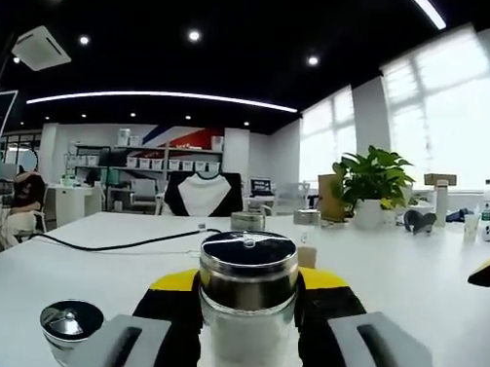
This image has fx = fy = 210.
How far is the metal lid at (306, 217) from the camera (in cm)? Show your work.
Real span ≈ 5.1 cm
Endpoints: (293, 217), (320, 217)
Span in the image = 320 - 293 = 27 px
Depth = focal length × real span / span in the image = 210 × 5.1 / 27 = 39.7 cm
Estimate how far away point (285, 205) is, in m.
2.527
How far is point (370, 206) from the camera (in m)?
0.739
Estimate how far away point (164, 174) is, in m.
4.743
